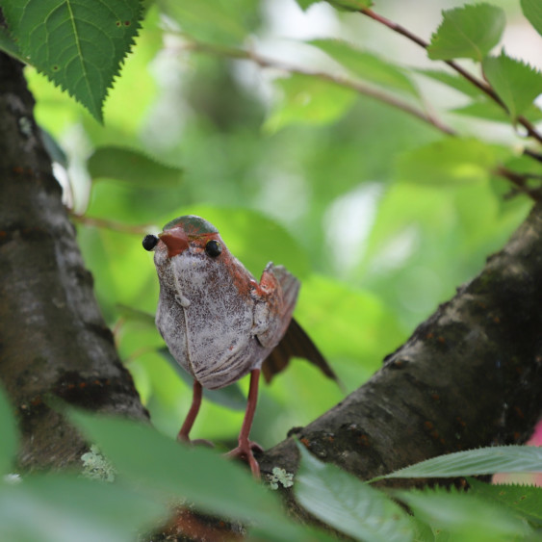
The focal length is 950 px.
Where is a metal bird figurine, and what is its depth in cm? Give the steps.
Location: (223, 317)
Opposite edges: (175, 219), (258, 477)
Apparent size = √((258 − 175)² + (477 − 219)²) = 271 px
Physical size ≈ 14.8 cm
Distance from the camera = focal length × physical size / apparent size = 950 × 14.8 / 271 = 51.9 cm
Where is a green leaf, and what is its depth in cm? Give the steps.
Location: (183, 473)
Opposite edges: (69, 415), (296, 530)
Apparent size = √((296 − 69)² + (530 − 415)²) = 254 px
Physical size ≈ 8.9 cm
Distance from the camera = focal length × physical size / apparent size = 950 × 8.9 / 254 = 33.3 cm
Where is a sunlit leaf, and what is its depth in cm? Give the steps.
Location: (463, 514)
Opposite edges: (394, 494), (529, 531)
Apparent size = √((529 − 394)² + (531 − 494)²) = 140 px
Physical size ≈ 5.3 cm
Distance from the camera = focal length × physical size / apparent size = 950 × 5.3 / 140 = 36.0 cm
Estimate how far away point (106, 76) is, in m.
0.526
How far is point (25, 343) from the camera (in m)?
0.603
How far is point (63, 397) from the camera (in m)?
0.572
